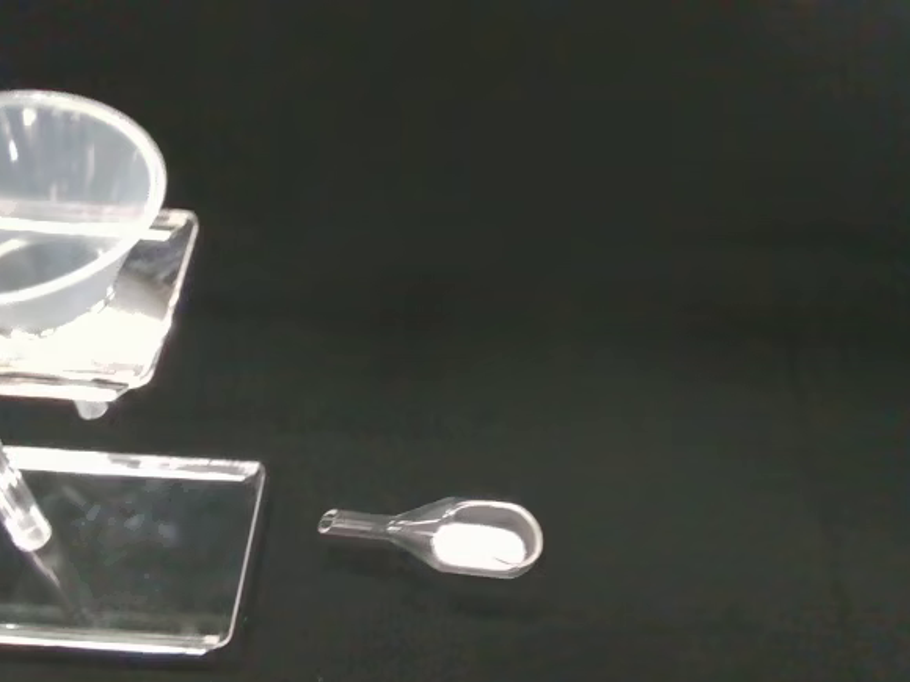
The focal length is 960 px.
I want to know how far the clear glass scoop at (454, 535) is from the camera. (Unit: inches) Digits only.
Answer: 18.2
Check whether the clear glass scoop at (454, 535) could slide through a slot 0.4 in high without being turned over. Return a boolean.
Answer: False
